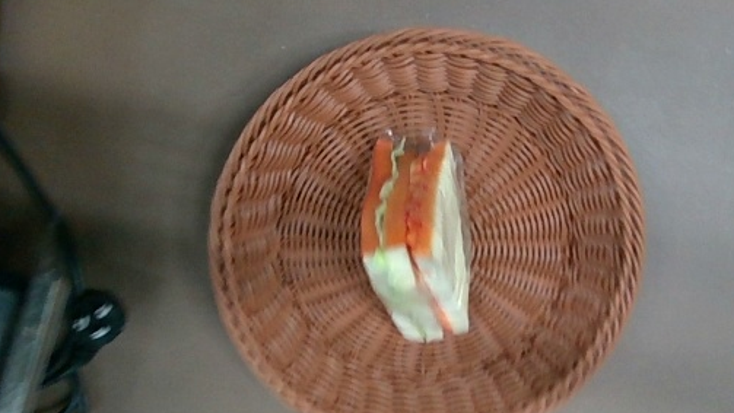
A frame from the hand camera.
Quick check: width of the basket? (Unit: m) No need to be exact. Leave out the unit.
0.29
